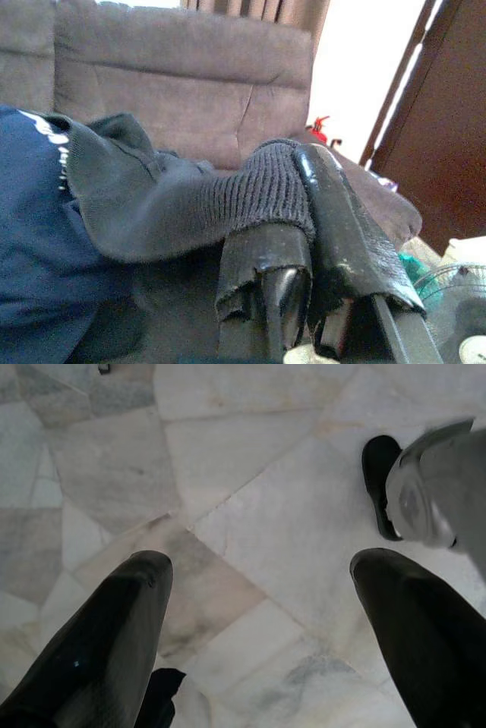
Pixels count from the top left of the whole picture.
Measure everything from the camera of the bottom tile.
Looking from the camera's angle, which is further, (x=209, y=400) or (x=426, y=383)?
(x=209, y=400)

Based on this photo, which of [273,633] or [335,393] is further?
[273,633]

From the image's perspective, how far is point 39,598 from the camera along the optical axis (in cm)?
84.3

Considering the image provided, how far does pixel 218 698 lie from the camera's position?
28.90 inches

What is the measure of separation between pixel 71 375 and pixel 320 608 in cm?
74.5

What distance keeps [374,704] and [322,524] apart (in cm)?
39.7

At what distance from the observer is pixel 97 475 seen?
712 millimetres

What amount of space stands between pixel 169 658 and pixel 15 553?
0.520m

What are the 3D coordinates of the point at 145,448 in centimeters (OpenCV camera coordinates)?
(-21.8, -21.3, 66.8)

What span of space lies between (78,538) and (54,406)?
309mm

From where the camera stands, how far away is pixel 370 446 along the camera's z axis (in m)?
0.561

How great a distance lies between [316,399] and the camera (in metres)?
0.573

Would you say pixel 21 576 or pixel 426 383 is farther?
pixel 21 576

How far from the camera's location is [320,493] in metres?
0.599

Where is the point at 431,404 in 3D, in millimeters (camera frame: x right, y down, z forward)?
(326, -249, 536)

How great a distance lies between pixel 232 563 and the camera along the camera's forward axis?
66.5cm

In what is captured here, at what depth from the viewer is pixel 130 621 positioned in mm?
65
